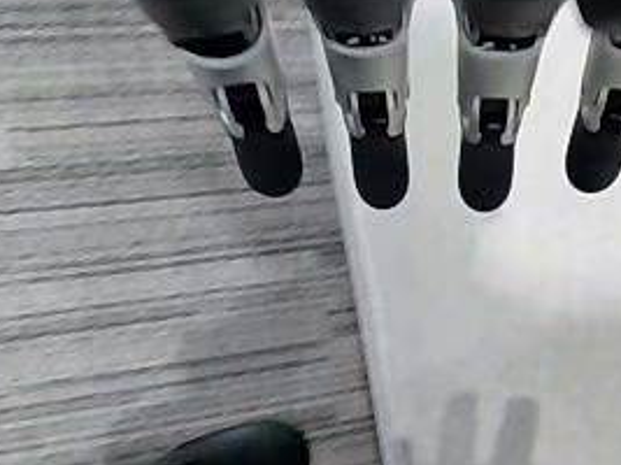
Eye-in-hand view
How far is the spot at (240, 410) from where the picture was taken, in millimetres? 588
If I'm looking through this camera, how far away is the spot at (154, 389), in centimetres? 59.1
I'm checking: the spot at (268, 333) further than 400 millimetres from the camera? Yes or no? Yes.
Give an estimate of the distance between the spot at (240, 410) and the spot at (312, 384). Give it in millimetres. 59
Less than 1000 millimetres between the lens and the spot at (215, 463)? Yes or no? Yes.
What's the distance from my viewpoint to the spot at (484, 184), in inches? 7.0
